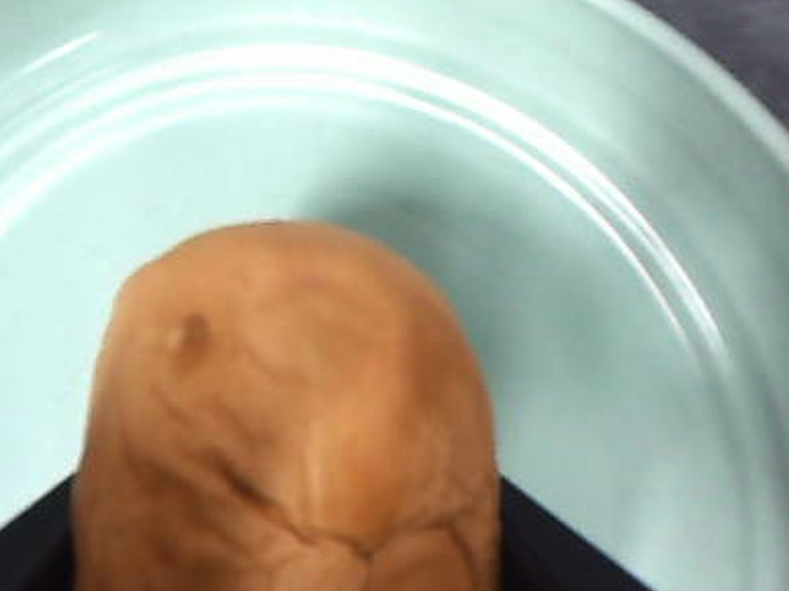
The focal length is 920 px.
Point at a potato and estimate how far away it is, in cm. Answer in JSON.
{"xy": [289, 553], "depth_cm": 9.1}
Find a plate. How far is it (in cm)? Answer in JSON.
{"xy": [689, 326], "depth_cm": 14.3}
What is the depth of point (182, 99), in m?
0.161
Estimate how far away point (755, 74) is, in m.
0.155
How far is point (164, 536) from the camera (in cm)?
9.4
